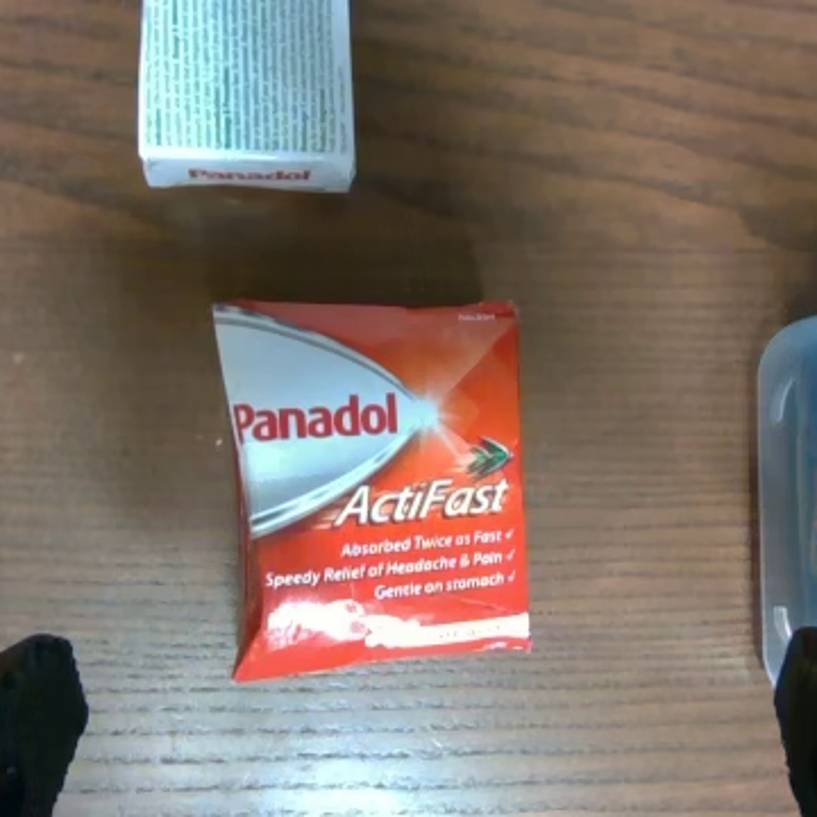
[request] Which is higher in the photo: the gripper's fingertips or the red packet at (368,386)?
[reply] the red packet at (368,386)
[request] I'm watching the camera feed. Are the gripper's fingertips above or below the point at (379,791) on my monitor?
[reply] above
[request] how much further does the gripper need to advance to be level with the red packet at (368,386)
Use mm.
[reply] 77 mm
